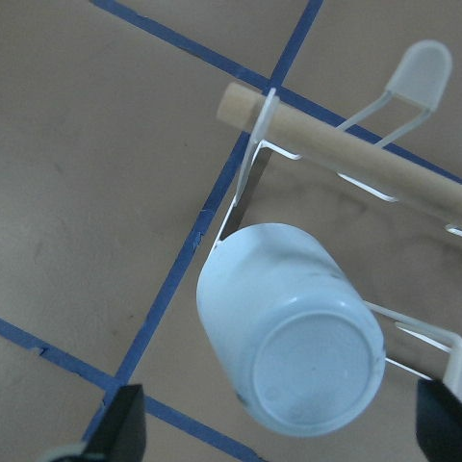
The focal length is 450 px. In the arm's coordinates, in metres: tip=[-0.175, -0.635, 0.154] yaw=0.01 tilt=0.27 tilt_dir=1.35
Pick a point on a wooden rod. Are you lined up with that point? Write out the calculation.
Wooden rod: at (459, 206)
Spot straight below the gripper: (277, 392)
Error right in the picture ~ 0.061 m
Error up in the picture ~ 0.062 m
Picture right, in the arm's axes = (cos(yaw), sin(yaw)) = (cos(0.01), sin(0.01)) = (1.000, 0.010)
Picture up, in the arm's axes = (-sin(yaw), cos(yaw)) = (-0.010, 1.000)
Move = error right * picture right + error up * picture up = 0.061 * (1.000, 0.010) + 0.062 * (-0.010, 1.000) = (0.060, 0.063) m
Target = tip + move = (-0.175, -0.635) + (0.060, 0.063) = (-0.115, -0.572) m
Length of the move = sqrt(0.060**2 + 0.063**2) = 0.087 m
Lined up (within 0.02 m)? 0.087 >= 0.02, so no
